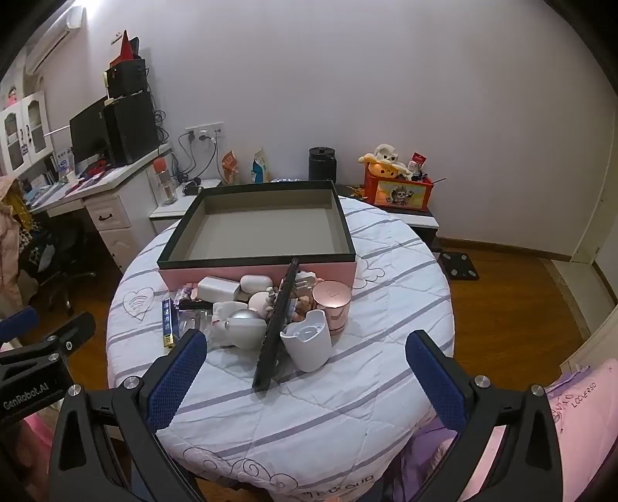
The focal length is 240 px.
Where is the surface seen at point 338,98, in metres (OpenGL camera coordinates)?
(0.165, 0.823, -0.962)

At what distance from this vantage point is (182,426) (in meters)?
0.186

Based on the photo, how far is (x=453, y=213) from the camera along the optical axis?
1.321m

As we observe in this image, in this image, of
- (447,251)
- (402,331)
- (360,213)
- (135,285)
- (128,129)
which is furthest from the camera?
(447,251)

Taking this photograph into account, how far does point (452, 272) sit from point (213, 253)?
142.5 cm

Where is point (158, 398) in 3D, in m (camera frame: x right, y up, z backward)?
(-0.051, -0.046, -0.061)

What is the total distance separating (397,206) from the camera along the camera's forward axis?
1.088 m

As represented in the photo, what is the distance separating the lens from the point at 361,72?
850 millimetres

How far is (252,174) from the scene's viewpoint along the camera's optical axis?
1.164 meters

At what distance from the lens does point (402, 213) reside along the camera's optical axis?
3.488ft

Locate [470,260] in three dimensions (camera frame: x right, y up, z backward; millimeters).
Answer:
(1166, 30, -1388)

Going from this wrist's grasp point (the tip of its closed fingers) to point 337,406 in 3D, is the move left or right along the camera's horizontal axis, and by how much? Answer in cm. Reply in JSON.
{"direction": "right", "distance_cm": 3.2}

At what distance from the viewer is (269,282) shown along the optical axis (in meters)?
0.302

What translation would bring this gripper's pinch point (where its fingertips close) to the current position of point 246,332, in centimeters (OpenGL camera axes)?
(-6.1, -3.3, -10.3)

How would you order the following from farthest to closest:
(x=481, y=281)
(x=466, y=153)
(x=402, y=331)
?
(x=481, y=281) → (x=466, y=153) → (x=402, y=331)

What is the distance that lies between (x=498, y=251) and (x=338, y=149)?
60.49 inches

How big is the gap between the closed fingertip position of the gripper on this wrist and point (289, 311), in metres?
0.134

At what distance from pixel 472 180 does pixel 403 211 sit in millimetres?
625

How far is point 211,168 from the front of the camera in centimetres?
124.7

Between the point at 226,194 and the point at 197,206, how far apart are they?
0.219 feet

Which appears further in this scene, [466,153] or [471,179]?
[471,179]

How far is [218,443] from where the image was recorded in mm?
177

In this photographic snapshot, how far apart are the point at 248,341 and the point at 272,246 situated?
0.195 metres

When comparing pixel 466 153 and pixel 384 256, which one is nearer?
pixel 384 256

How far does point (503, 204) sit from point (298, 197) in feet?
5.285

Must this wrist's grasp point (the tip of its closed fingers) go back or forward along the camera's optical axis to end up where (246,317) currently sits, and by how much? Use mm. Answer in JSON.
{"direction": "forward", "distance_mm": 114}
